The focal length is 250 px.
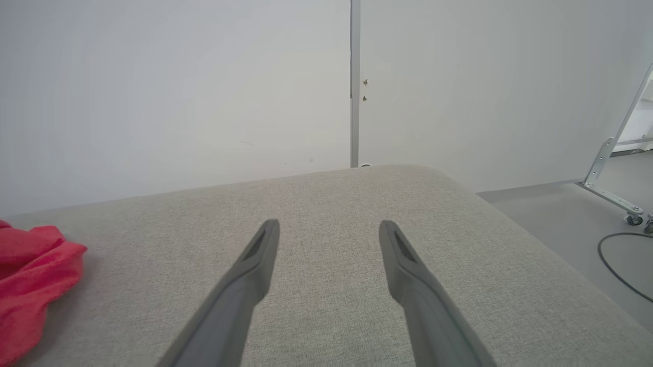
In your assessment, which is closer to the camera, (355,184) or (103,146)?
(355,184)

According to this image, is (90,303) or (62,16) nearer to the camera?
(90,303)

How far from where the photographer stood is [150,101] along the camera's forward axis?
0.477 m

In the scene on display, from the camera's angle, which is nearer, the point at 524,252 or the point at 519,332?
the point at 519,332

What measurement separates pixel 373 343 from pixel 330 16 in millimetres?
523

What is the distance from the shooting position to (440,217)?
317mm

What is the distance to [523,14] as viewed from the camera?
0.566 meters

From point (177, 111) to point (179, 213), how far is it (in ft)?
0.872

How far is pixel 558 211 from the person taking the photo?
79.0 centimetres

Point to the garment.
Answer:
(30, 269)

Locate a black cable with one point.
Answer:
(608, 266)

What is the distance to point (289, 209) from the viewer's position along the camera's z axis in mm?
331

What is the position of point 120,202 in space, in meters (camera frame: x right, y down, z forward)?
(-0.316, 0.031, 0.380)

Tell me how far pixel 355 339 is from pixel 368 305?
0.099 ft

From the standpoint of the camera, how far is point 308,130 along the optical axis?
57.6 cm

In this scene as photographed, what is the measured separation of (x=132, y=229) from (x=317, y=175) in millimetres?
265

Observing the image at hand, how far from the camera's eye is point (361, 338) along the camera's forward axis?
18.7 cm

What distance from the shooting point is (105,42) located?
41.6cm

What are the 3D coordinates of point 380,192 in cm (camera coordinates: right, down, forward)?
(8.2, 1.6, 37.3)
